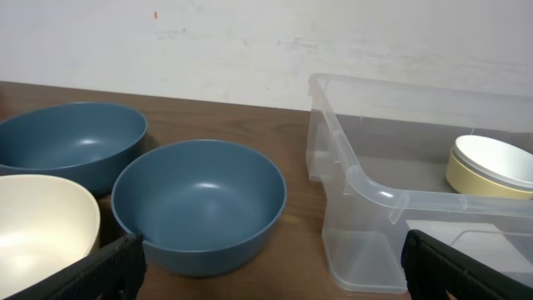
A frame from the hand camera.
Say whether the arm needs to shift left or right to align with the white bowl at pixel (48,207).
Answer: Left, I think.
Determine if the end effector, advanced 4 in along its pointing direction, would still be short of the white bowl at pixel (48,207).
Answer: Yes
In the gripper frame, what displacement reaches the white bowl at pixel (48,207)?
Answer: Move the gripper 8.3 in left, 3.5 in down and 5.3 in forward.
